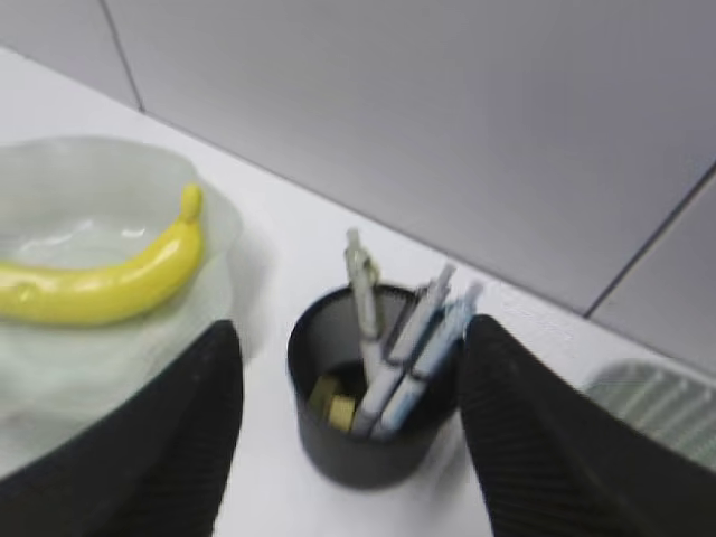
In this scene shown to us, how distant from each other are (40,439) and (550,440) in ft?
0.982

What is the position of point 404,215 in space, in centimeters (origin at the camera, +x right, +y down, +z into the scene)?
(3.1, -2.3, 38.9)

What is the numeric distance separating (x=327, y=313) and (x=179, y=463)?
0.195m

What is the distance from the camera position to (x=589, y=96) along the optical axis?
26.2cm

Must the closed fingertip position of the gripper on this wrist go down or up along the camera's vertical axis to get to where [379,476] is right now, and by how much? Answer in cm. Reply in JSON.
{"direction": "down", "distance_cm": 8.5}

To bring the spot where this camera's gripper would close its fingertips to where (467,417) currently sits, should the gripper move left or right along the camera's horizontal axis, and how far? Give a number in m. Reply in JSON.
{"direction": "right", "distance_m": 0.024}

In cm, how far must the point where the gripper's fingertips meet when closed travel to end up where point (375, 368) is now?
14.6

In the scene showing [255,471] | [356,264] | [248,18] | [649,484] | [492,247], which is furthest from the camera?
[492,247]

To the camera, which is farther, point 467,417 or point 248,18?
point 248,18

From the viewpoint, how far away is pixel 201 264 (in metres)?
0.340

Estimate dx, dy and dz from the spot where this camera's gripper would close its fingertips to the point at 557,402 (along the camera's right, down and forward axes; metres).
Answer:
(0.032, -0.002, -0.036)

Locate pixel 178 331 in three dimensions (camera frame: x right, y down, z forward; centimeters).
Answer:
(-10.8, 5.0, 32.7)

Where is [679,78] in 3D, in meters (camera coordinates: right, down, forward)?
(0.136, -0.072, 0.236)

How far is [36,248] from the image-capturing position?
364mm

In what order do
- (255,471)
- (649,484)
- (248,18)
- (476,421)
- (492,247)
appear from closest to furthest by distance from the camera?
1. (649,484)
2. (476,421)
3. (255,471)
4. (248,18)
5. (492,247)

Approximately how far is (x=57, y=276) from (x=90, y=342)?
46 millimetres

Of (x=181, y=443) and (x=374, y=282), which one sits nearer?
(x=181, y=443)

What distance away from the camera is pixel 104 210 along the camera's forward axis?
14.97 inches

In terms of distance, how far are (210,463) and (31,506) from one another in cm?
4.0

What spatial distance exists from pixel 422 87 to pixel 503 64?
5.0cm

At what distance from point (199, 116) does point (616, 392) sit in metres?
0.346

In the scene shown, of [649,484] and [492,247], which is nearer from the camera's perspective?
[649,484]

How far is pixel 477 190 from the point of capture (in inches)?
13.39

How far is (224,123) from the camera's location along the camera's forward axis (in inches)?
16.62

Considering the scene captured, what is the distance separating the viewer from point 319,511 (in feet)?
0.907

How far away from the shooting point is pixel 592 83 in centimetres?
25.6

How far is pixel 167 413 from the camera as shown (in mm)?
81
